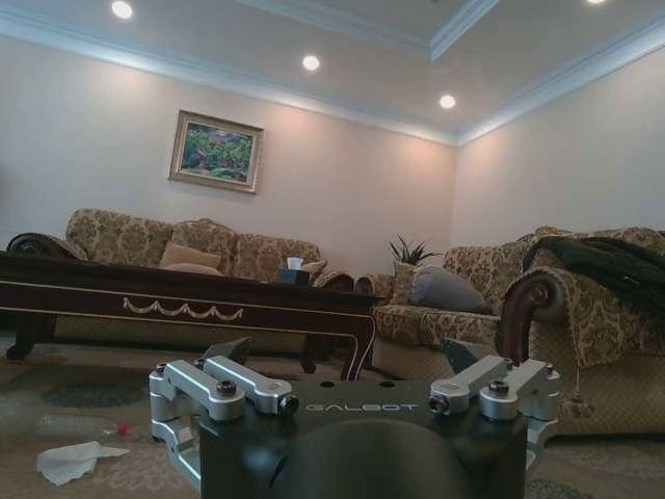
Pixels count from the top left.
1. Camera distance of the surface at <525, 240>?
2.58 m
2. How much deeper does the surface at <522, 83> sit in the image than the surface at <123, 294>?
2.12 m
3. Compared with the surface at <35, 435>, is the surface at <110, 231> farther from the camera? True or false?
true
4. Tell me the distance between the surface at <110, 231> and the surface at <522, 83>.
3.79 m
